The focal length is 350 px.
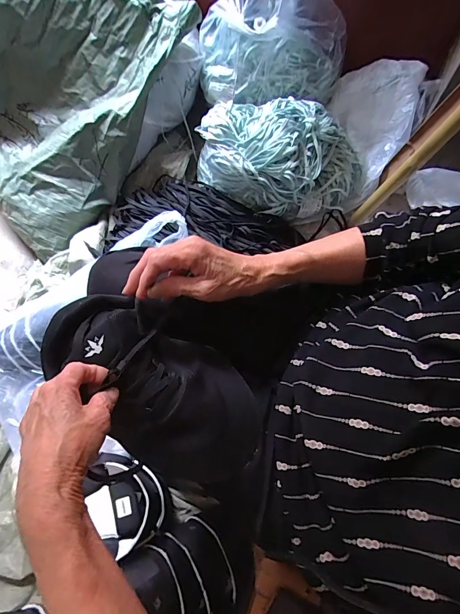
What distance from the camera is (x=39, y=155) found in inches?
33.42

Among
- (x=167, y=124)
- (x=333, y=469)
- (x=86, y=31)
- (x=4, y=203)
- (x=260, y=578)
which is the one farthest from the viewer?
(x=167, y=124)

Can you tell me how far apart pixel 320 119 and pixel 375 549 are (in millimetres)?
864

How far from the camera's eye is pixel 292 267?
1.239ft

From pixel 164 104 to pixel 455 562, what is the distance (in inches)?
43.59

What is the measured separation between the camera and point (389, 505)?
0.29 m

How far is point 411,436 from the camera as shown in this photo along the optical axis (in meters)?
0.28

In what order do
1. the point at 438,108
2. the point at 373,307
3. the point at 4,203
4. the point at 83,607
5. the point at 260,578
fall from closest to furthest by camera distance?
the point at 83,607
the point at 373,307
the point at 260,578
the point at 438,108
the point at 4,203

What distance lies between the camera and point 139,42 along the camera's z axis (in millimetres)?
853

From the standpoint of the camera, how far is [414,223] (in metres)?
0.38

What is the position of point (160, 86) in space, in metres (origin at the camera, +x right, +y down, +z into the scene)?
(-0.189, -0.597, 0.933)

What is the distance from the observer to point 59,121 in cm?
88.1

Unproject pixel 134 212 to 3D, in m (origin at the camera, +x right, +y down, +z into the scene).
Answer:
(-0.249, -0.249, 0.909)

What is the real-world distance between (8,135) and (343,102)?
3.034 ft

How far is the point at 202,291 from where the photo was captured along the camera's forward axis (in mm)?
350

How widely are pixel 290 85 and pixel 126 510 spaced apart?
113.0 centimetres

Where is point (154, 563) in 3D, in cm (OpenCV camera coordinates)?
(-13.2, 45.0, 62.3)

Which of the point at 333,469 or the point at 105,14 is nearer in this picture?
the point at 333,469

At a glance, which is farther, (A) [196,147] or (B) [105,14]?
(A) [196,147]

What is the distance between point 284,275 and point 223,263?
7.0 cm

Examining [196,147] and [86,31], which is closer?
[86,31]

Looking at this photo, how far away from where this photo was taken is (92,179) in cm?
90.8

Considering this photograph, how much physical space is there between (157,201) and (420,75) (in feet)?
2.41
